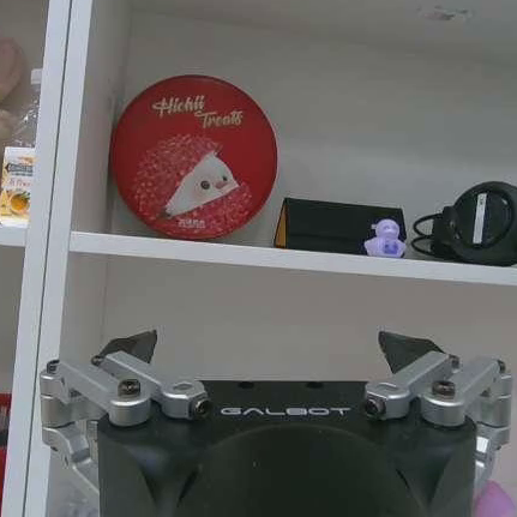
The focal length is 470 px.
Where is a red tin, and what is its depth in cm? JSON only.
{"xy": [192, 157], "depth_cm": 60.8}
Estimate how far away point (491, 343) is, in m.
0.74
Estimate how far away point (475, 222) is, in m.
0.54
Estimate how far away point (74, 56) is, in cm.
43.3
